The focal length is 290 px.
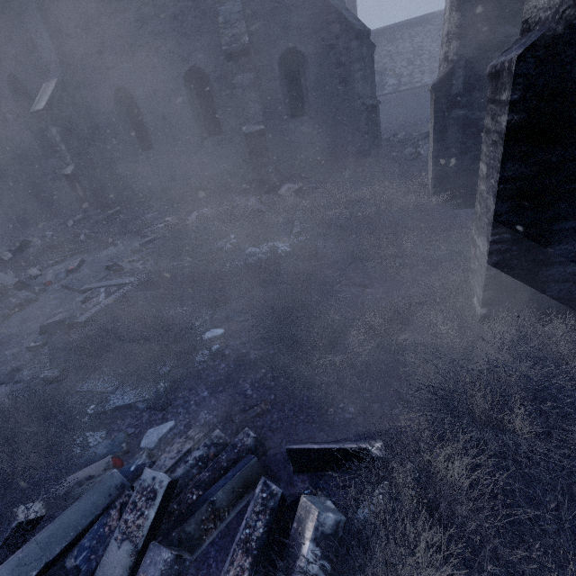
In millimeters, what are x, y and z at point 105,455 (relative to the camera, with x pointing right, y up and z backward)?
(-1533, -1411, -2422)

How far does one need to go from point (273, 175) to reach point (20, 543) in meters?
8.46

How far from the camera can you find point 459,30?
4625mm

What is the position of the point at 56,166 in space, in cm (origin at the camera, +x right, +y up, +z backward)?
(-927, 488, -1152)

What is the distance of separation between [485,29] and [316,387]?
6052 millimetres

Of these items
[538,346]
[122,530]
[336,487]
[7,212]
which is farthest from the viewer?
[7,212]

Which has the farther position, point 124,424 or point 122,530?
point 124,424

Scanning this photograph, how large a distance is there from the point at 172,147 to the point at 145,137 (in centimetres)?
124

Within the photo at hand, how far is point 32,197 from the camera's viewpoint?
1230 cm

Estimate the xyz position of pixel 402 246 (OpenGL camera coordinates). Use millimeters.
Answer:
(1636, 597, -4105)

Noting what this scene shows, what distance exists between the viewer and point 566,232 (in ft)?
6.59

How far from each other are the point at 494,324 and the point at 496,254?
683 mm

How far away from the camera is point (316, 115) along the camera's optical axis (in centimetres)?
965

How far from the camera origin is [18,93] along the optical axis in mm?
10641

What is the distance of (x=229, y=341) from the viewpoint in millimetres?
3594

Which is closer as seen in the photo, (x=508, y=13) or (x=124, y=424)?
(x=124, y=424)

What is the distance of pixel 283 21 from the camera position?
8266 mm

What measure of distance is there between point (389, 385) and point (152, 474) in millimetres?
1956

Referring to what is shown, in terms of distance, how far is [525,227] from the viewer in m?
2.06

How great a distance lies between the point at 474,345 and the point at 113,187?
506 inches

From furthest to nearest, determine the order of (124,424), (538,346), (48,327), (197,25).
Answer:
(197,25), (48,327), (124,424), (538,346)

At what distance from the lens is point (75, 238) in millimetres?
8484

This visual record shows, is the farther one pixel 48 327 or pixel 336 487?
pixel 48 327
